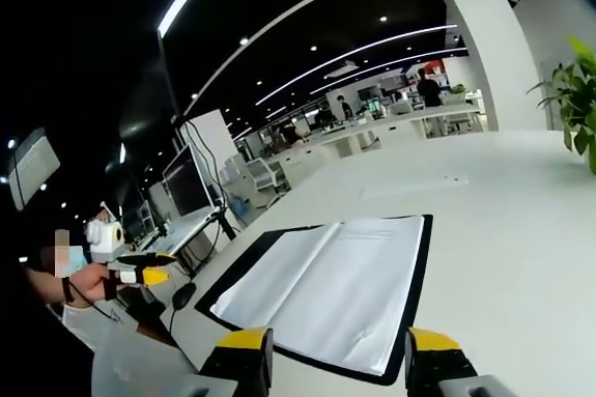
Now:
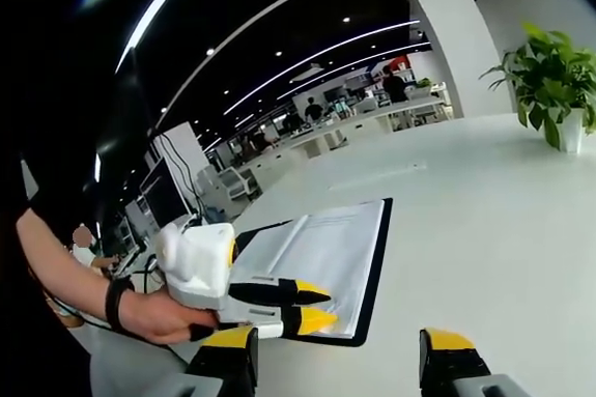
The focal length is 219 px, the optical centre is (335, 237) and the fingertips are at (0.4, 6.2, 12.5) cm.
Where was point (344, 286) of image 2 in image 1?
[378, 312]
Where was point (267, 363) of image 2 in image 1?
[286, 389]
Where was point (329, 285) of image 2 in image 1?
[360, 308]
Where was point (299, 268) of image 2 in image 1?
[328, 285]
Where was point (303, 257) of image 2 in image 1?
[333, 273]
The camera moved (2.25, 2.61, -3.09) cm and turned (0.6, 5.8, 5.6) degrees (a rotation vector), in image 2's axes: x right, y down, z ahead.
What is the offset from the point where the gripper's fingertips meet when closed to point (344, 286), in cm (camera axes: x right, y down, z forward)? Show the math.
In image 1: (378, 312)
Lens distortion: too large to triangulate
Depth ≈ 27.9 cm
Right of the camera ≈ 1.2 cm
Down from the camera ≈ 6.4 cm
From the fingertips = (right, down, depth) - fingertips = (1.2, 6.4, 27.9) - (0.4, 6.2, 12.5) = (0.8, 0.2, 15.4) cm
Is that point where the fingertips would close? no
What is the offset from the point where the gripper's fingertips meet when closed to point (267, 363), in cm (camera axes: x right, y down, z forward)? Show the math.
In image 1: (286, 389)
Lens distortion: too large to triangulate
Depth ≈ 23.0 cm
Right of the camera ≈ -8.4 cm
Down from the camera ≈ 15.6 cm
From the fingertips = (right, down, depth) - fingertips = (-8.4, 15.6, 23.0) - (0.4, 6.2, 12.5) = (-8.8, 9.4, 10.5) cm
Is that point where the fingertips would close? no
